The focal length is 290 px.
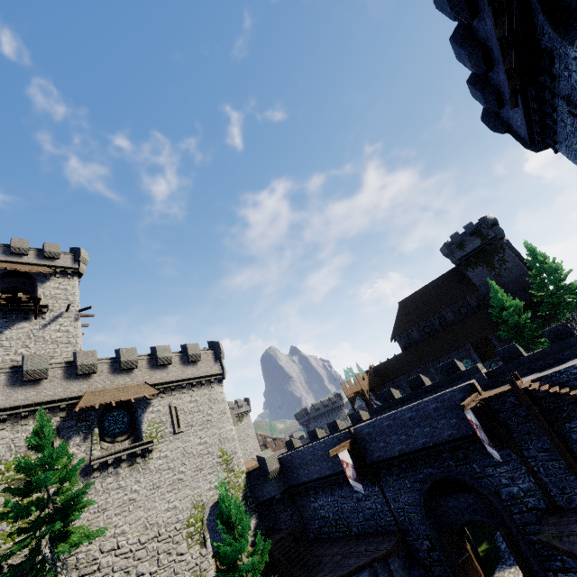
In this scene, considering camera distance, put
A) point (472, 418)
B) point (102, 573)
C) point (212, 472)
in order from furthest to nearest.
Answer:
point (212, 472) → point (102, 573) → point (472, 418)

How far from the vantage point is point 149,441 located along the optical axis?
2230 centimetres

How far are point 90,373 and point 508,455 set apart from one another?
28.8 m

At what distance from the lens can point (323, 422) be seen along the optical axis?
242ft

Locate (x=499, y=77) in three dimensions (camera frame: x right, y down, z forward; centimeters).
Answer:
(899, -903, 1232)

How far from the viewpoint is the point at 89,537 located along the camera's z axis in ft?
48.0

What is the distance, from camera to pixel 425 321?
45.9 meters

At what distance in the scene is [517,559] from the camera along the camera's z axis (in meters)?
15.8

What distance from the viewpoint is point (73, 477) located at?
1712 centimetres

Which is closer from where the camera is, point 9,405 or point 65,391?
point 9,405

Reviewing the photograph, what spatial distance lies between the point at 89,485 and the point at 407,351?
42986 millimetres

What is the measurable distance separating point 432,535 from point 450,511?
1.94m

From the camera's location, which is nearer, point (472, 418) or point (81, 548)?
point (472, 418)

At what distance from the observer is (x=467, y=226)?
4244cm

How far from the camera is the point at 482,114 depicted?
55.0ft

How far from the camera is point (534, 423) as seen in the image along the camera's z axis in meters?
16.0

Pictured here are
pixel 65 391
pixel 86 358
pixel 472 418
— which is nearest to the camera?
pixel 472 418

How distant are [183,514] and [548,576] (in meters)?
22.5

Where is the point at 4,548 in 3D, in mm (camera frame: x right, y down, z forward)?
(-15421, 14101, 15641)

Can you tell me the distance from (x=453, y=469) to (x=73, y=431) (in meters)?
25.7

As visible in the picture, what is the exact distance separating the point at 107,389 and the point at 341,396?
64949 millimetres

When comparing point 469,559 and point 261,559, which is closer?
point 261,559

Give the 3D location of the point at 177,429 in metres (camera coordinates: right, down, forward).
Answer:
(-9.45, 11.97, 24.48)
